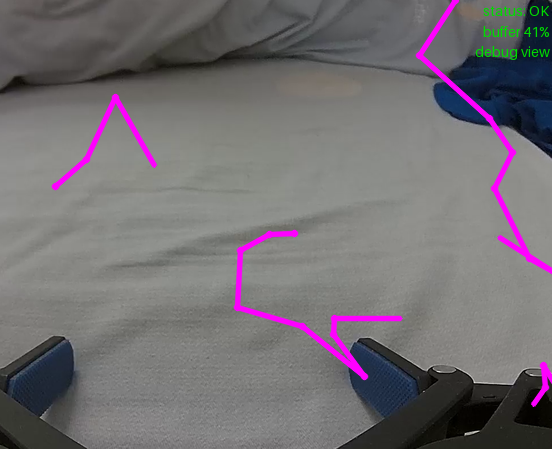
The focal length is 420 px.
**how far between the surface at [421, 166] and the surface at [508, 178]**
Around 2.8 inches, point to point.

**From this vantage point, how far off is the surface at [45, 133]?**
12.3 inches or so.

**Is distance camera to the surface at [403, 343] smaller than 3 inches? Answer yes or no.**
no

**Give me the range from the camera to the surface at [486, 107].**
Estimated at 15.7 inches.

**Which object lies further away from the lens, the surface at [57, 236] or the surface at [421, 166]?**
It would be the surface at [421, 166].

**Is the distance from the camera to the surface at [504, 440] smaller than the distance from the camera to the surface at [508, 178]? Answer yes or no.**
yes

